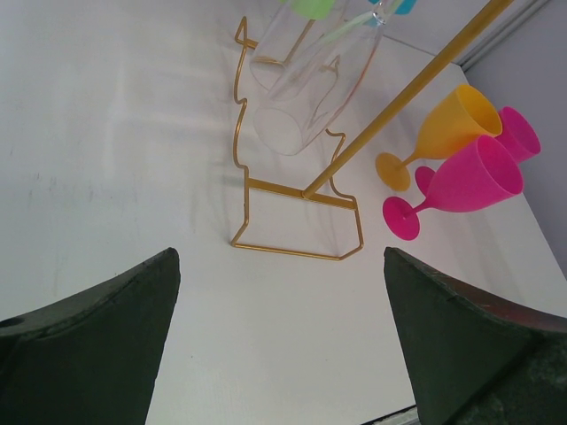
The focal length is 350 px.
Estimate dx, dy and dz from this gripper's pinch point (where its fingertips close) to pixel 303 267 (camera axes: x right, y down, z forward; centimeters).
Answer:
(2.3, 4.7, 26.6)

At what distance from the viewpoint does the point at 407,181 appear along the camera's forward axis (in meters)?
0.589

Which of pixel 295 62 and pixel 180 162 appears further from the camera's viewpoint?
pixel 180 162

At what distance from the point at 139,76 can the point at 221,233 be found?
8.75 inches

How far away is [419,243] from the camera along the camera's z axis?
535mm

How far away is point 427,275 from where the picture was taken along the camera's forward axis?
10.6 centimetres

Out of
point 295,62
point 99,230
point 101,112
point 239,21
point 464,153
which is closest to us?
point 295,62

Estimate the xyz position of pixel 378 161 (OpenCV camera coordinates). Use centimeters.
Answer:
(15.3, -8.5, 57.1)

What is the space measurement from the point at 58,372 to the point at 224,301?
29.1 cm

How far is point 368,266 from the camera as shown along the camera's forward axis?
0.465 metres

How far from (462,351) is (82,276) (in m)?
0.314

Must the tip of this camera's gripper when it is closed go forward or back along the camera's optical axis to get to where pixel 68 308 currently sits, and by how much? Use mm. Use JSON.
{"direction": "back", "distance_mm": 66}

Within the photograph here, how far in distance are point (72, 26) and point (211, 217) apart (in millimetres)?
287

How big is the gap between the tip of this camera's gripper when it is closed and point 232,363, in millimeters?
227

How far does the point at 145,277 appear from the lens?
4.42 inches

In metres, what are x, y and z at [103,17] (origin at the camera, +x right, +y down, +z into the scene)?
(-0.233, -0.250, 0.434)

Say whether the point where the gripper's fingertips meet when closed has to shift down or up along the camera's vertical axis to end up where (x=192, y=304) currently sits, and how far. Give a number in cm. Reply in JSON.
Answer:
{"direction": "down", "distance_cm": 7.1}

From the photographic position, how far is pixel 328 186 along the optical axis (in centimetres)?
49.2

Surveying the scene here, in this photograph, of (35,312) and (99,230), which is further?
(99,230)

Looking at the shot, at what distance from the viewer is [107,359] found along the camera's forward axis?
8.8 centimetres

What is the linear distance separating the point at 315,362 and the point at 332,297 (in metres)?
0.078

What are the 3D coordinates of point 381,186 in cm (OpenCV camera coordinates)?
(15.2, -4.3, 55.0)

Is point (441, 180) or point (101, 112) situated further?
point (441, 180)

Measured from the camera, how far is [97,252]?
1.039 ft

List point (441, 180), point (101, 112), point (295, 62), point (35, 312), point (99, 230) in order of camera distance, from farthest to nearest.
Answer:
1. point (441, 180)
2. point (101, 112)
3. point (99, 230)
4. point (295, 62)
5. point (35, 312)

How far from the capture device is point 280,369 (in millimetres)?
351

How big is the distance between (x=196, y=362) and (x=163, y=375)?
30 millimetres
